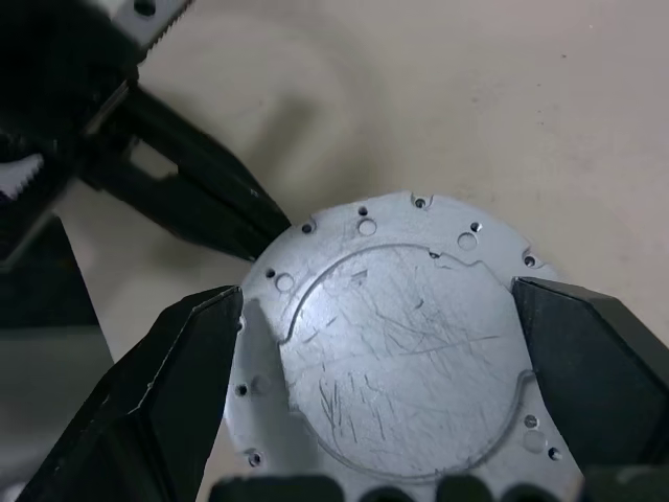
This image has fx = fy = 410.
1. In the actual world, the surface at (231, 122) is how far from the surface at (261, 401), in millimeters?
113 mm
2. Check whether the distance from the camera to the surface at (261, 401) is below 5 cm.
No
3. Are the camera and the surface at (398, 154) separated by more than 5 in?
Yes
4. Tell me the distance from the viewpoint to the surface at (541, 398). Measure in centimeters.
9.0 cm
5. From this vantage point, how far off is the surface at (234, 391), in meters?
0.099 m
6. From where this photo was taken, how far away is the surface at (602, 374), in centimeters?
7.0 cm
